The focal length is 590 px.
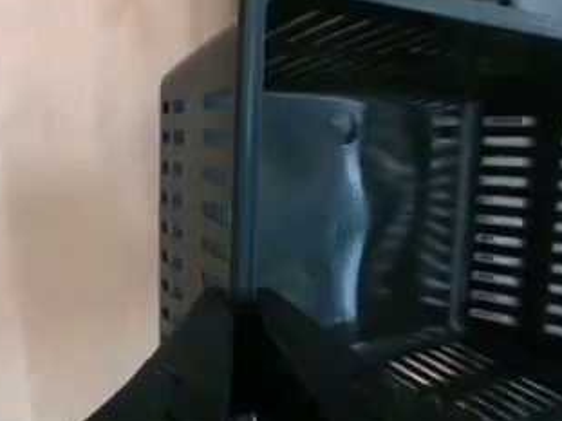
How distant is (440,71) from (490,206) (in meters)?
0.067

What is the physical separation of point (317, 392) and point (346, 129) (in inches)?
5.19

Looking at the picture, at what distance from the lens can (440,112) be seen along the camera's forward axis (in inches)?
8.38

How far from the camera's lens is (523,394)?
0.615 feet

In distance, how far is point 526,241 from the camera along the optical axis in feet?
0.687

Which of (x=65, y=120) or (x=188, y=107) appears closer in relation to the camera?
(x=188, y=107)

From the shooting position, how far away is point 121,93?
9.43 inches

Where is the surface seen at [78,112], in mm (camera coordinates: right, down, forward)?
(-82, -40, 227)

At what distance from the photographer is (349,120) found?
0.626 feet

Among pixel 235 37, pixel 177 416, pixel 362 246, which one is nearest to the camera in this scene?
pixel 177 416

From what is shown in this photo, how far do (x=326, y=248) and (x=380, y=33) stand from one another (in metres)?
0.077

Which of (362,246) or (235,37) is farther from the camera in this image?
(362,246)

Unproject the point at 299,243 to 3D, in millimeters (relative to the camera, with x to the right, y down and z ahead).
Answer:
(5, 10, 181)

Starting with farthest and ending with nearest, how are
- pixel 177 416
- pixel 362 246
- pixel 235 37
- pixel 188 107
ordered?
pixel 362 246 → pixel 188 107 → pixel 235 37 → pixel 177 416

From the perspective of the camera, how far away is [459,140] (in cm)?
21.9

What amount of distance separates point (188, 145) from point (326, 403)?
69 mm

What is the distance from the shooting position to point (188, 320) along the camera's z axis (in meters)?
0.088

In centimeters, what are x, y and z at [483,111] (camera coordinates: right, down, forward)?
(6.7, -3.4, 21.3)

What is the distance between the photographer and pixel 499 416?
6.91 inches

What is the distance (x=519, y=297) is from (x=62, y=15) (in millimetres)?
199

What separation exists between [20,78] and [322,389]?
193 mm

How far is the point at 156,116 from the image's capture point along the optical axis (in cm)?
24.9
